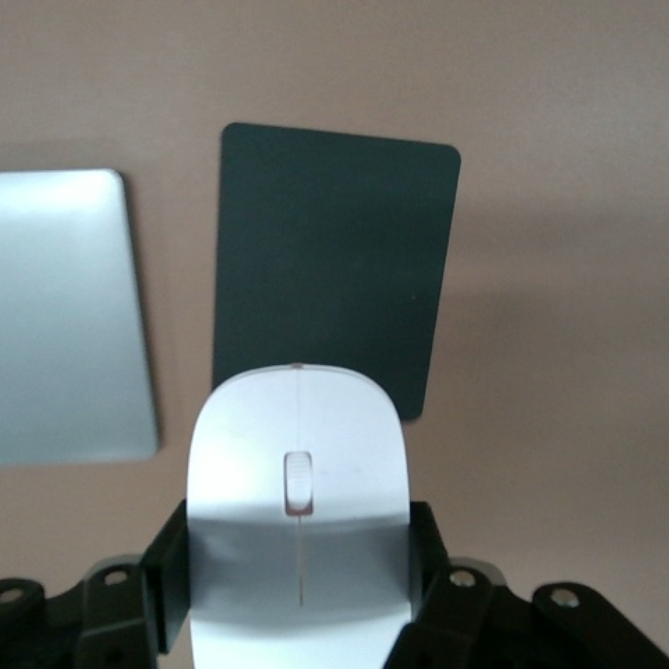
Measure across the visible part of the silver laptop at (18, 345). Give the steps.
Physical size ~ 21.5 cm
Opposite edges: (13, 173), (22, 463)
Apparent size = sqrt((22 - 13)**2 + (463 - 173)**2) = 290 px
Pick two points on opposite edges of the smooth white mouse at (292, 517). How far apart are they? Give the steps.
Physical size ~ 5.7 cm
Opposite edges: (188, 517), (409, 517)
Apparent size = 409 - 188 = 221 px
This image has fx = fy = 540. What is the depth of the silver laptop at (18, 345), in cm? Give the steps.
Distance = focal length * physical size / apparent size = 540 * 21.5 / 290 = 40.0 cm
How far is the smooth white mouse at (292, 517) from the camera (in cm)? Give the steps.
Distance = focal length * physical size / apparent size = 540 * 5.7 / 221 = 13.9 cm
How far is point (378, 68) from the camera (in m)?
0.35
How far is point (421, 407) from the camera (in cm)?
42.7
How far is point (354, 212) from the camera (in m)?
0.38
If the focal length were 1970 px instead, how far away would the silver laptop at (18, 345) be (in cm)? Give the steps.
Distance = focal length * physical size / apparent size = 1970 * 21.5 / 290 = 146.1 cm
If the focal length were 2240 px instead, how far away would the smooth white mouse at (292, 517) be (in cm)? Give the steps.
Distance = focal length * physical size / apparent size = 2240 * 5.7 / 221 = 57.8 cm
